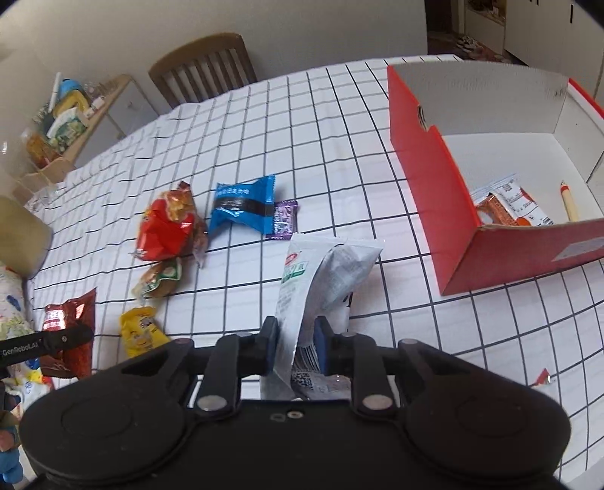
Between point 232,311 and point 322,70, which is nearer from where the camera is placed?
point 232,311

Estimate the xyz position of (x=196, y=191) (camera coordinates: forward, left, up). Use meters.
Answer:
(0.352, 0.134, 0.088)

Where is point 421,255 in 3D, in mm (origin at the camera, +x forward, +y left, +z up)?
(233, -111, 2)

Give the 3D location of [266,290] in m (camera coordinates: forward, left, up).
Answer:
(0.257, 0.028, -0.031)

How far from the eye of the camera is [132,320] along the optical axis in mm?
237

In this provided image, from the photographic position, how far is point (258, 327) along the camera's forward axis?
0.796 ft

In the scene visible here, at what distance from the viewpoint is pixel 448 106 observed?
251 mm

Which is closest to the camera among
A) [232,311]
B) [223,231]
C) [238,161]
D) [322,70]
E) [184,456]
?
[184,456]

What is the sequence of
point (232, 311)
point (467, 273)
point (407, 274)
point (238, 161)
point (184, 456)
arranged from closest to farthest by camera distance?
point (184, 456)
point (467, 273)
point (407, 274)
point (232, 311)
point (238, 161)

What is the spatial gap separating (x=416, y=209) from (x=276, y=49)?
1.018 metres

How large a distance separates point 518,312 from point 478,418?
0.205 m

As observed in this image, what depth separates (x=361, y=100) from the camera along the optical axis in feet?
1.180

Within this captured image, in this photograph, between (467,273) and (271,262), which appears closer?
(467,273)

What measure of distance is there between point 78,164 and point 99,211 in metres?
0.364

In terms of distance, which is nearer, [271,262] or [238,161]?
[271,262]

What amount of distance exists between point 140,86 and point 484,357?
4.484 feet

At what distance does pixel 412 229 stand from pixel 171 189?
1.064 feet

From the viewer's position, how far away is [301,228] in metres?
0.280

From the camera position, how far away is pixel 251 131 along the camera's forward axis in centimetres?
38.5

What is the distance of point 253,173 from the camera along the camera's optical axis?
1.107 feet

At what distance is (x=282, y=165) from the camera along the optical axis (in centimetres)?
33.1

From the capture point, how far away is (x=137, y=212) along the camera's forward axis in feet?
1.220

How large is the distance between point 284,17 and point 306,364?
3.756ft
